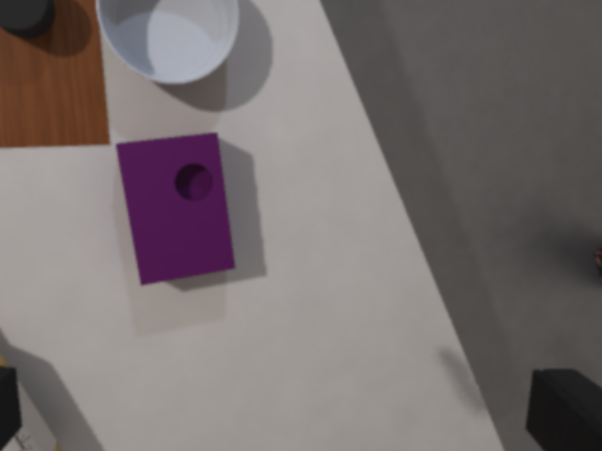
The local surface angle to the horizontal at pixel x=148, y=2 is 0°.
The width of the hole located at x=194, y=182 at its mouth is 1.2 inches.
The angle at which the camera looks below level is 69°.
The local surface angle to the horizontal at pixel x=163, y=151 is 0°.
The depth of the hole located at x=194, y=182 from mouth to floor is 0.6 inches.
